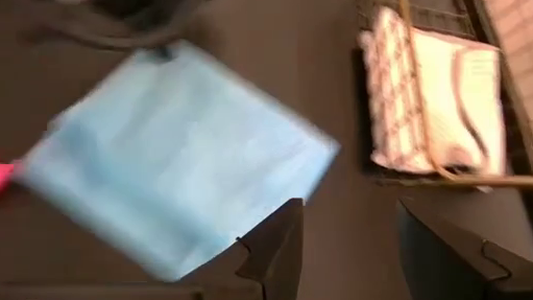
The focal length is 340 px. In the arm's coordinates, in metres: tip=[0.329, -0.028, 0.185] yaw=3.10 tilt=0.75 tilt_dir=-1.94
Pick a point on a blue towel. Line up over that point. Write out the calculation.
Blue towel: at (171, 160)
Where the gripper would land: (262, 248)
Error right in the image ≈ -0.078 m
Error up in the image ≈ 0.066 m
Image right, in the arm's axes = (cos(yaw), sin(yaw)) = (cos(3.10), sin(3.10)) = (-0.999, 0.042)
Image up, in the arm's axes = (-sin(yaw), cos(yaw)) = (-0.042, -0.999)
Move = error right · image right + error up · image up = -0.078 · (-0.999, 0.042) + 0.066 · (-0.042, -0.999) = (0.075, -0.069) m
New position = tip + move = (0.329, -0.028) + (0.075, -0.069) = (0.404, -0.097) m
Length of the move = √(0.075² + (-0.069)²) = 0.102 m
Lined up before moving (within 0.02 m)? 0.102 ≥ 0.02, so no
